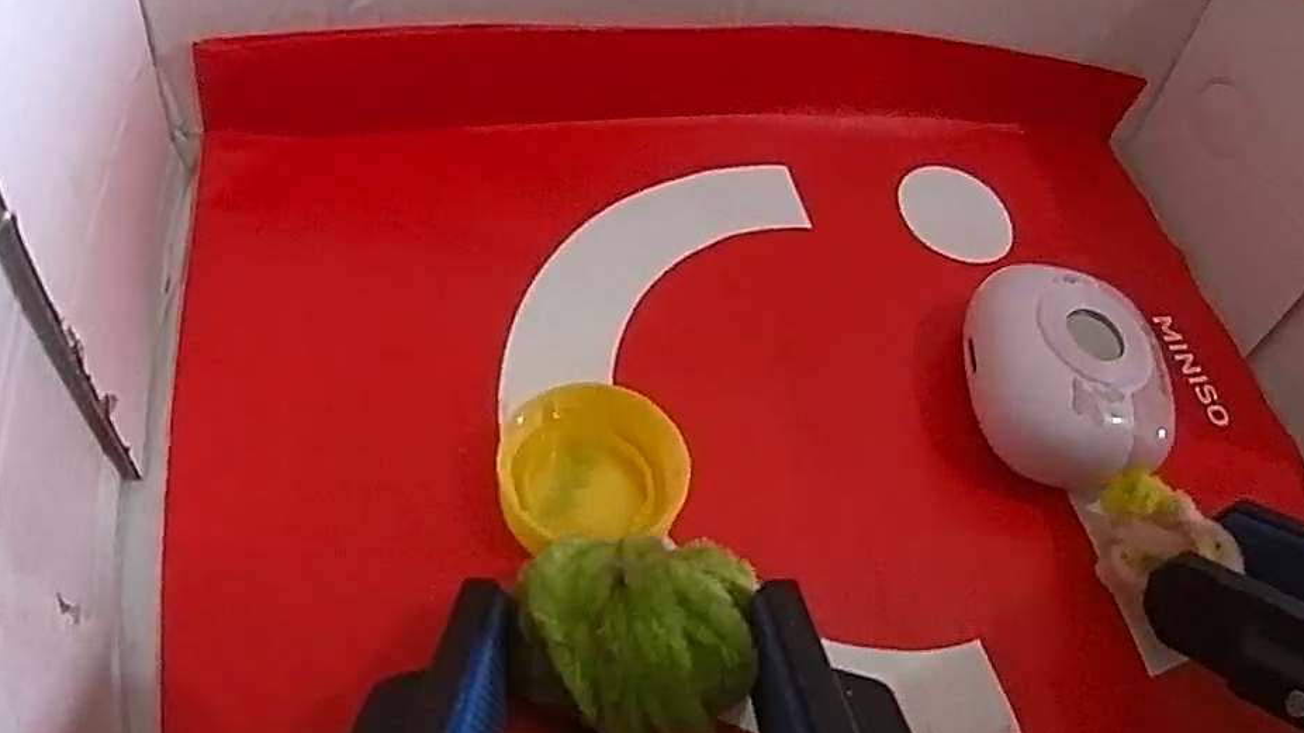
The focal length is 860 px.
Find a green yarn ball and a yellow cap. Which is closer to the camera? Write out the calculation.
Green yarn ball: pixel (640, 642), depth ≈ 10.5 cm
Yellow cap: pixel (592, 469), depth ≈ 14.1 cm
Comparison: 10.5 < 14.1
Closer: green yarn ball
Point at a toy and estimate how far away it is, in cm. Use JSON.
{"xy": [1141, 522], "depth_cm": 14.1}
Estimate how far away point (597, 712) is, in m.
0.106
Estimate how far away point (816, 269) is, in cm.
18.4
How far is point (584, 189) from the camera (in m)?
0.186
